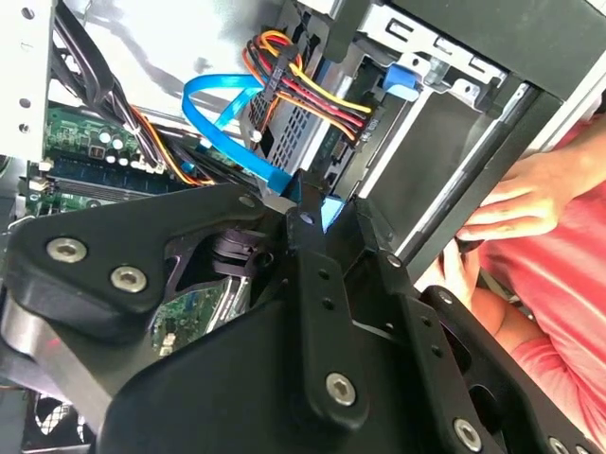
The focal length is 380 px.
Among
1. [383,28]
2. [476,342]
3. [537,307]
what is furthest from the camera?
[537,307]

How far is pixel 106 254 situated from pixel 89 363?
0.02 metres

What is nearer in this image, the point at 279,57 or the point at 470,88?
the point at 279,57

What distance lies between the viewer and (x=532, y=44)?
0.535ft

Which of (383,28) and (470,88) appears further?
(470,88)

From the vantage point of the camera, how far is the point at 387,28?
0.14 meters

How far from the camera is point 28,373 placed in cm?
7.3

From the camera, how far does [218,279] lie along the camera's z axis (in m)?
0.11

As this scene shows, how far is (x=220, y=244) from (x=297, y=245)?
2.3 cm

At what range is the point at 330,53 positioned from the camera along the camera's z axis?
14.5 centimetres

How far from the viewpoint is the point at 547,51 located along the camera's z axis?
0.549 ft

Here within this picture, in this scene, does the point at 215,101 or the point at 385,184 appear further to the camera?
the point at 215,101

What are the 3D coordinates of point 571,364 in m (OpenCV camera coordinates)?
(0.448, 0.231, 0.615)

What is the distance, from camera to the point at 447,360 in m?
0.08

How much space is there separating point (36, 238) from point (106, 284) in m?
0.02

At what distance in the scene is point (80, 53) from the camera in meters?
0.16

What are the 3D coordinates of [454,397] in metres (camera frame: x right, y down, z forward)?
(0.029, 0.033, 0.072)

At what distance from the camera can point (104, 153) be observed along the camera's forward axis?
11.68 inches

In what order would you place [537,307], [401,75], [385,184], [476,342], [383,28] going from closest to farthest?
[476,342] < [383,28] < [401,75] < [385,184] < [537,307]

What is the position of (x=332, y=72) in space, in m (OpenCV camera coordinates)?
(0.016, -0.078, 0.192)

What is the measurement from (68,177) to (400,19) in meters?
0.25

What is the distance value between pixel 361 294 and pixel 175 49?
0.26 m

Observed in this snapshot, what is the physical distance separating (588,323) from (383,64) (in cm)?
63.3
